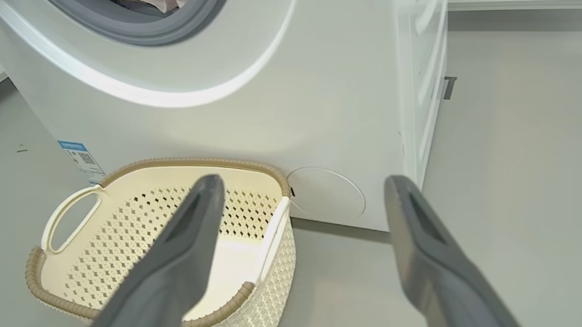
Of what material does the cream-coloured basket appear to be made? It appears to be made of plastic.
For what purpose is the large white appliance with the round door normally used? It is normally used for washing clothes.
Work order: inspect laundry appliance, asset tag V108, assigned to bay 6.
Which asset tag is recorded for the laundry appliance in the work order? V108
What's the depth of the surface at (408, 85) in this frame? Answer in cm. Roughly 43.4cm from the viewpoint.
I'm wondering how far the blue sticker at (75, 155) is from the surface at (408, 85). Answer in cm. About 54.9cm, straight-line.
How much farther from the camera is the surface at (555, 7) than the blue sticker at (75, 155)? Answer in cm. It's 16.3cm farther away.
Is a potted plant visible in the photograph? No, there is none.
